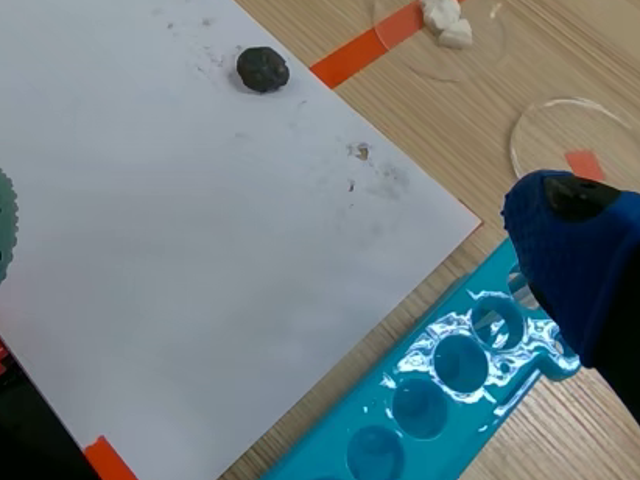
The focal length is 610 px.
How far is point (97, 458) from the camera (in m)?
0.248
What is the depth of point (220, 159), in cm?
32.5
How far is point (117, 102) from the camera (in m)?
0.334
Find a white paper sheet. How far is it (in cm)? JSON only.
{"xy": [218, 240], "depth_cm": 30.3}
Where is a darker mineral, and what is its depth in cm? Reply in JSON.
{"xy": [263, 70], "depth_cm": 34.1}
